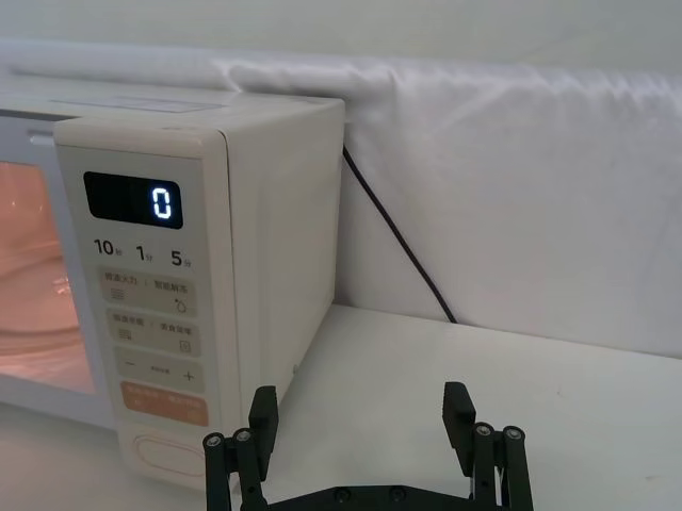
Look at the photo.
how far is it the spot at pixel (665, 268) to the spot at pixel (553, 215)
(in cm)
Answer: 13.1 cm.
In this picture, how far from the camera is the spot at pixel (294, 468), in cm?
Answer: 32.5 cm.
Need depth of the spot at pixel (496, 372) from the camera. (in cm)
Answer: 44.7 cm.
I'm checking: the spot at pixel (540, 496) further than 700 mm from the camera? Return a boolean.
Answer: False
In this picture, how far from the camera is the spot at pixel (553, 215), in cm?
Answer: 44.4 cm.
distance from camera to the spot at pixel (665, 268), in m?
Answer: 0.441 m.
